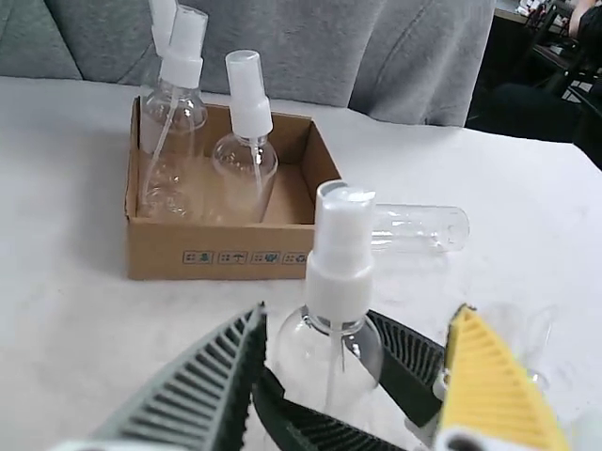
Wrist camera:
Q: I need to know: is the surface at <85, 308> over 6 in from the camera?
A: yes
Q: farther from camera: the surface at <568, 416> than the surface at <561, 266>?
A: no
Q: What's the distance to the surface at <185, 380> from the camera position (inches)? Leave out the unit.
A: 3.5
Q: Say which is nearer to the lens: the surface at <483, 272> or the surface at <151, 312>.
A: surface at <151, 312>
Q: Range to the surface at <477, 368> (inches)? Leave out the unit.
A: 3.8
